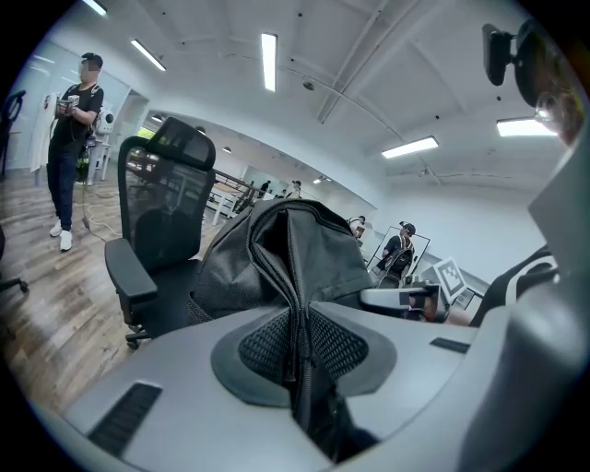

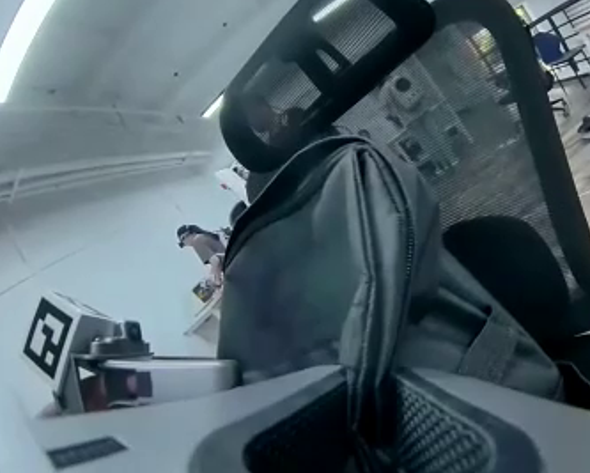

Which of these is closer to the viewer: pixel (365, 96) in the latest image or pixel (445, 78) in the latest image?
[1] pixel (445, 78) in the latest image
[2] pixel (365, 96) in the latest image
1
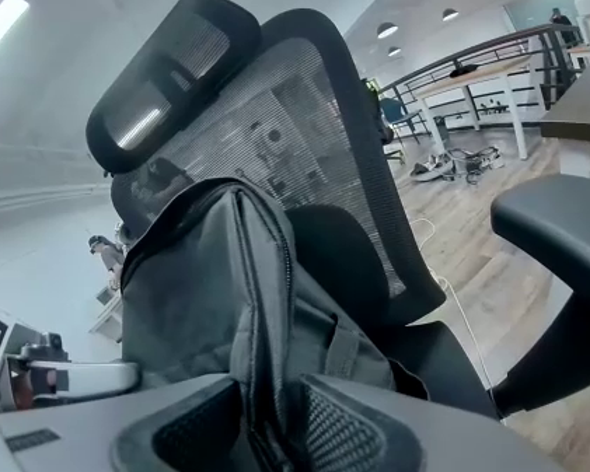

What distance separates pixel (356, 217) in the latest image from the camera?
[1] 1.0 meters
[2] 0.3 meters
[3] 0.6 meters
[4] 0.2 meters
2
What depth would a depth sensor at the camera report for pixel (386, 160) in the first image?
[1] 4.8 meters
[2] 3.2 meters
2
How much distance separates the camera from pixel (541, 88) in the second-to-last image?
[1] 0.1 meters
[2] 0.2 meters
2
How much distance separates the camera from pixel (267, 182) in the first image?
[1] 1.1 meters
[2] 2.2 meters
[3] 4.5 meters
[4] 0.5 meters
3
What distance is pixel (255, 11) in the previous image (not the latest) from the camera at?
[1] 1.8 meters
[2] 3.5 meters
2
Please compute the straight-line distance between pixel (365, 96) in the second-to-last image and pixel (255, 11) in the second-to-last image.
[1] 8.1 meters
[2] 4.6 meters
2
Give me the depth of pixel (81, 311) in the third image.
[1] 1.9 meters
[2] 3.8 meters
1
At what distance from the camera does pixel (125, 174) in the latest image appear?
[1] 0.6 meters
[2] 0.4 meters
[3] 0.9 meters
2
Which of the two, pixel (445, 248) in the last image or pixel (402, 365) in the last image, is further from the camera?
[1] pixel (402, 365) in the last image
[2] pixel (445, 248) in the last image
2
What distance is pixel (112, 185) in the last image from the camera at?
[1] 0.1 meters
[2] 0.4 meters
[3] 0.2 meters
2
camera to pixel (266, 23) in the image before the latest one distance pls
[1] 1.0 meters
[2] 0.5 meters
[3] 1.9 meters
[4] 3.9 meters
4
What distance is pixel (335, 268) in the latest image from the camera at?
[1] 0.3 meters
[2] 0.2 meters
1
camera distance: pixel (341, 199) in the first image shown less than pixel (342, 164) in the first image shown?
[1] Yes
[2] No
2
